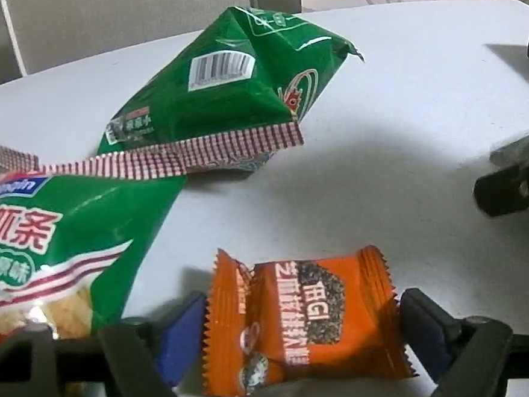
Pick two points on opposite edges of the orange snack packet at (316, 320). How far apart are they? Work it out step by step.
True span: about 6.1 cm
Endpoints: (206, 324), (398, 318)
Span in pixels = sqrt((398 - 206)^2 + (324 - 318)^2) = 192 px
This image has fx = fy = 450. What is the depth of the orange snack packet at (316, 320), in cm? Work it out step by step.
Depth = focal length * true span / span in pixels = 450 * 6.1 / 192 = 14.3 cm
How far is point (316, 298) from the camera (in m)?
0.14
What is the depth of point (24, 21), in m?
0.39
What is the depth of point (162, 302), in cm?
16.8
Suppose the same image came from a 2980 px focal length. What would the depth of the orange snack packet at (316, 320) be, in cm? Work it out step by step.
Depth = focal length * true span / span in pixels = 2980 * 6.1 / 192 = 94.7 cm
